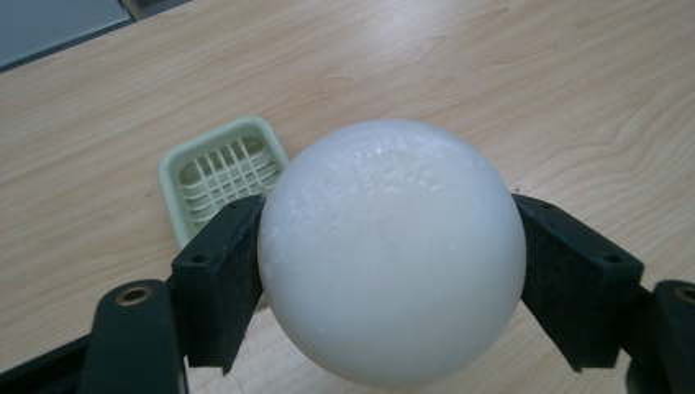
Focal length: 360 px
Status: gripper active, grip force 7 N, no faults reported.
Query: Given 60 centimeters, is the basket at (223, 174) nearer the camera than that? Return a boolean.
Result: true
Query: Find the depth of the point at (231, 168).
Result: 26 centimeters
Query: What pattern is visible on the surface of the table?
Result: The table surface shows a light wood-grain pattern.
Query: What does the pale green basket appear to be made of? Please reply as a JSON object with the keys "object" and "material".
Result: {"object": "pale green basket", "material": "plastic"}
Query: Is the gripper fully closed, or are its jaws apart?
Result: The jaws are apart, as they are gripping a round object between them.
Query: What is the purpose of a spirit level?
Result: A spirit level is used to check whether a surface is horizontal or vertical.
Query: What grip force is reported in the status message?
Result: 7 N
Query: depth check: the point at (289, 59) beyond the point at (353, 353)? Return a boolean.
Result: true
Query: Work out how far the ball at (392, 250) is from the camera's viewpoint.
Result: 7 centimeters
